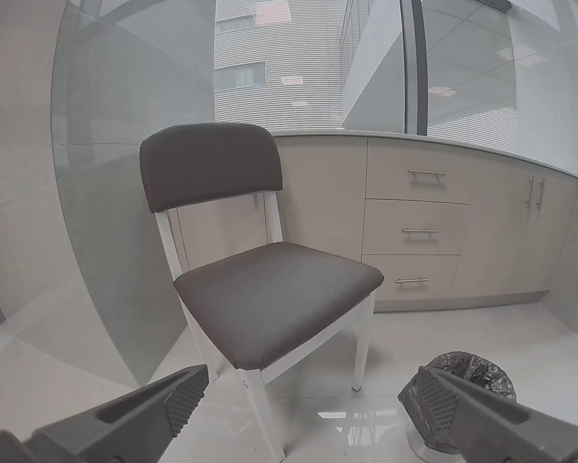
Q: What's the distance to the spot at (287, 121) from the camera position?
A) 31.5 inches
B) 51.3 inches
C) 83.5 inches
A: B
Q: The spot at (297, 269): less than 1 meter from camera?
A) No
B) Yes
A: B
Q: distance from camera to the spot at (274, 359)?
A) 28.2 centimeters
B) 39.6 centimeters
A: A
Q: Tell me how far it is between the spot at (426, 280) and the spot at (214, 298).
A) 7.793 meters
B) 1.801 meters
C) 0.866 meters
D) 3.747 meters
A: C
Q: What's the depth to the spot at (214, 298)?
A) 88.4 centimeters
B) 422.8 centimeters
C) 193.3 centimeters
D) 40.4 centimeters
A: D
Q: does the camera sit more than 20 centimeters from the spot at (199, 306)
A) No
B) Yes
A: B
